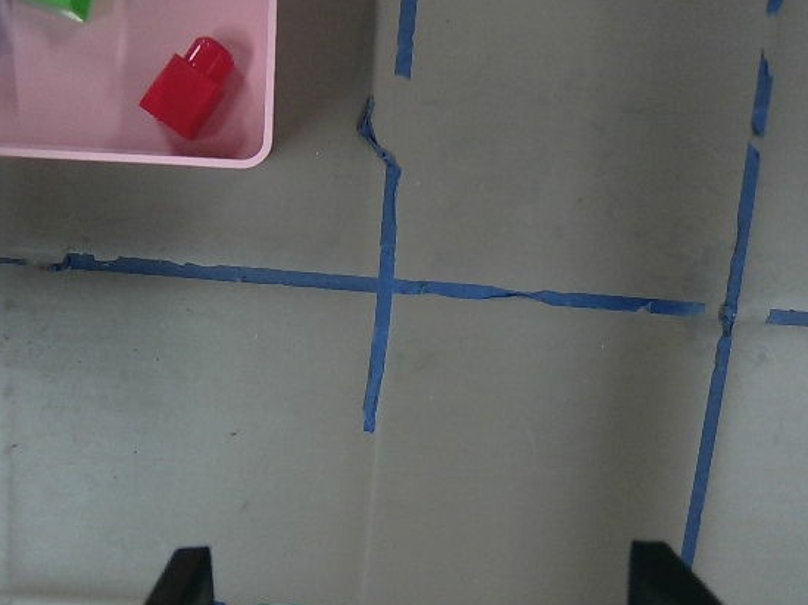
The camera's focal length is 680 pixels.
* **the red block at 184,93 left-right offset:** left: 120 mm
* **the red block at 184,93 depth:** 396 mm
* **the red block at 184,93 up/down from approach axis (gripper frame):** up: 161 mm
